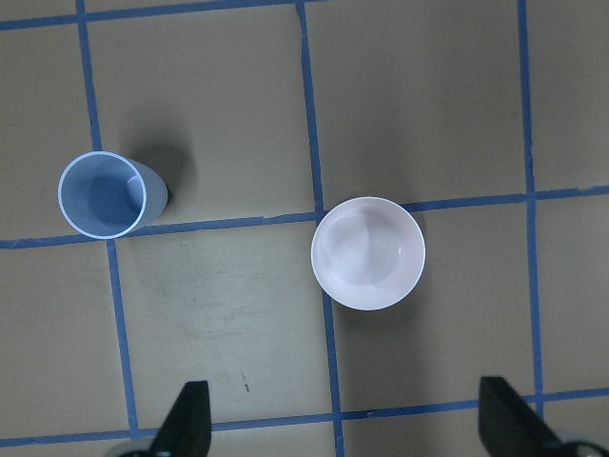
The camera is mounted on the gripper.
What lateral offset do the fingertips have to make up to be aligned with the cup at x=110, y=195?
Roughly 22.7 centimetres left.

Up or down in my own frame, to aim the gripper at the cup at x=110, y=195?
Move the gripper up.

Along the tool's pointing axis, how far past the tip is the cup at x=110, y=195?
32.4 centimetres more.

